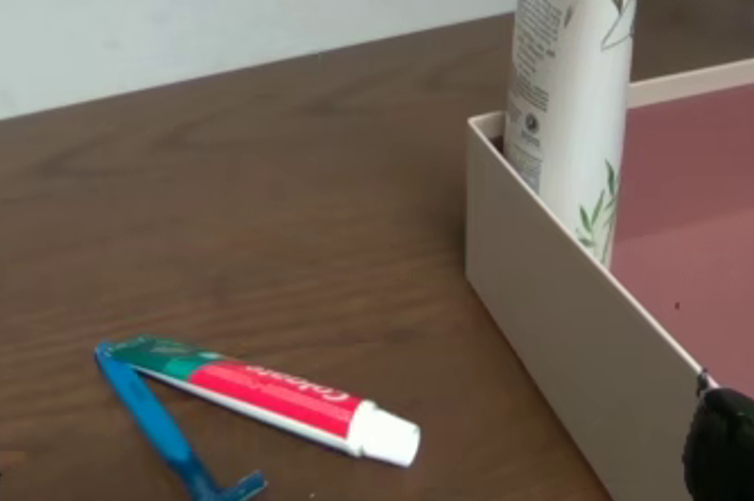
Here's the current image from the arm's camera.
What's the forward offset of the tube at [310, 409] from the fingertips along the tool axis? Measure in inches. Just the number.

5.8

Estimate the left/right move needed to align the gripper with the tube at [310, 409]. Measure in inches. Just the number. Use signs: + is right.

-0.2

